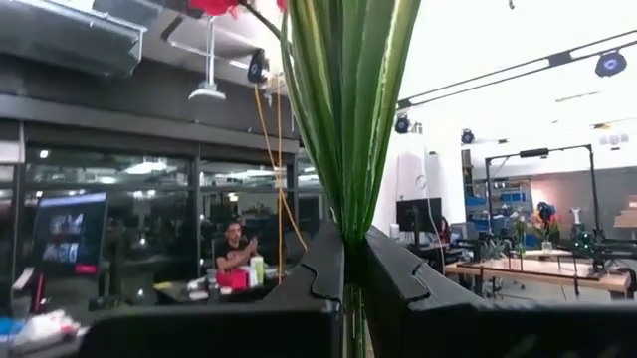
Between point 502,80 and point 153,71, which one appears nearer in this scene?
point 502,80

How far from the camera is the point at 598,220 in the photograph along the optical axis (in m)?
2.72

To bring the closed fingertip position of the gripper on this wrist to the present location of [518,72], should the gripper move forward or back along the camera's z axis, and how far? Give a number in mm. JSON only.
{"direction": "forward", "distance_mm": 2335}

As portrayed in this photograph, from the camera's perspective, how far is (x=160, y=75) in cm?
331.1

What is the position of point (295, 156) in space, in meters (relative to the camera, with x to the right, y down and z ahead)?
(-0.411, -0.301, 4.517)

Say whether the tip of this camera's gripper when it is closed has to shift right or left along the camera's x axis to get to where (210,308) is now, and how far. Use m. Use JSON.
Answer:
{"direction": "left", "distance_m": 0.023}

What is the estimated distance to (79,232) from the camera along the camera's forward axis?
1.19 meters

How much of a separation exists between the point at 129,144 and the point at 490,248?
3.54 meters

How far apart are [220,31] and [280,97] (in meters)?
1.45

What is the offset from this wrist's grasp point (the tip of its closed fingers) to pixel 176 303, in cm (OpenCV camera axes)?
(-102.5, 84.3, 209.1)

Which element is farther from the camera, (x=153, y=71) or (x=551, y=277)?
(x=153, y=71)

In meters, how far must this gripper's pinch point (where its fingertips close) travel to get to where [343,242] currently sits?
0.02

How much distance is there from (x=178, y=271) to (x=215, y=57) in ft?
7.39

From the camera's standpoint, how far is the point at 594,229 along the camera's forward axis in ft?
8.69

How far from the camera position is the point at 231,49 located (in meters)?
3.20

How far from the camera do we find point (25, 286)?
1263 mm

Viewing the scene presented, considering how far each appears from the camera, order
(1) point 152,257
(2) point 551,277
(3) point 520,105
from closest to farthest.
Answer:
(2) point 551,277
(1) point 152,257
(3) point 520,105

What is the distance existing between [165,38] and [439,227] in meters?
3.20

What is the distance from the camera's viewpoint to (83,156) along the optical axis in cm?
289.1

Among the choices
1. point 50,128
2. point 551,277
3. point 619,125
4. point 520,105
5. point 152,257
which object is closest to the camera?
point 551,277

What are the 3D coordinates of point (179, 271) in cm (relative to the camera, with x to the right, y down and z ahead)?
(-149.3, 96.7, 331.0)

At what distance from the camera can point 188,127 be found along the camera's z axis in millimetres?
3418

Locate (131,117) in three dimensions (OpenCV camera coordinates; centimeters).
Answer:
(-185.0, -58.0, 307.8)

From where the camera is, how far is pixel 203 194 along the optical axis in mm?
3580

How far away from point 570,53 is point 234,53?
2873 millimetres

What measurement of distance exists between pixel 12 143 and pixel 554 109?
6.03 metres

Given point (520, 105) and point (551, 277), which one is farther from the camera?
point (520, 105)
